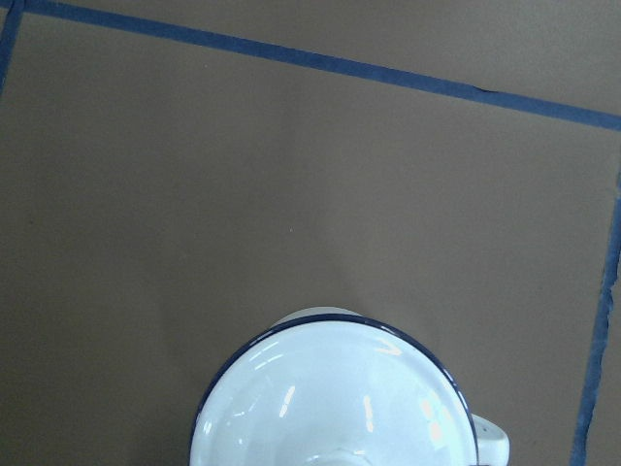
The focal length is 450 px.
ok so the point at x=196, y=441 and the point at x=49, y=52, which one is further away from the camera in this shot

point at x=49, y=52

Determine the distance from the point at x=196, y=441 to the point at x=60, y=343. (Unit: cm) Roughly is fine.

15

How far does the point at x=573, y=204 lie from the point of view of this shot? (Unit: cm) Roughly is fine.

28

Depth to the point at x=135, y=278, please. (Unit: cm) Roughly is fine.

28

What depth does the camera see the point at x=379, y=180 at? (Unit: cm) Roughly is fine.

28

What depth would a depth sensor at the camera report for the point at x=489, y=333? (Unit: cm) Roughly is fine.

27

